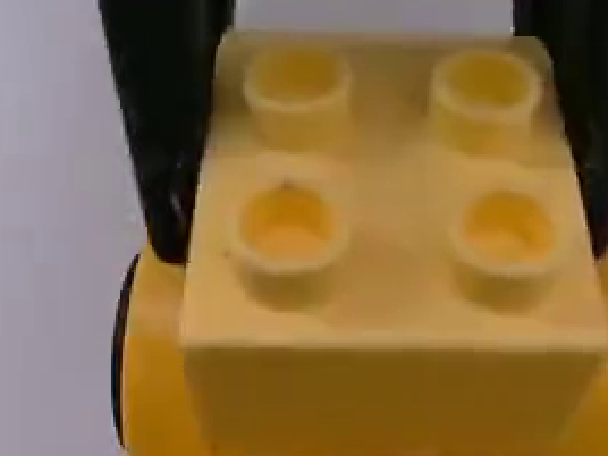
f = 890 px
**camera to the spot at pixel (32, 325) distance pls**
133 millimetres

**Distance from camera to the spot at pixel (509, 336): does it exceed 40 millimetres? Reply YES or NO.**
YES

**The pale yellow block @ (398, 391) vs the spot at pixel (26, 12): is the first one farther from the camera? Reply YES or NO.**
NO

**How far away does the spot at pixel (291, 180) sit from the point where this was shot?**
72 millimetres

**how far away is the spot at pixel (581, 100) from the camera in this shot**
76 millimetres

**what depth is the spot at pixel (429, 420) at**
73 millimetres

**distance from camera to the spot at pixel (463, 277)?**
66 millimetres

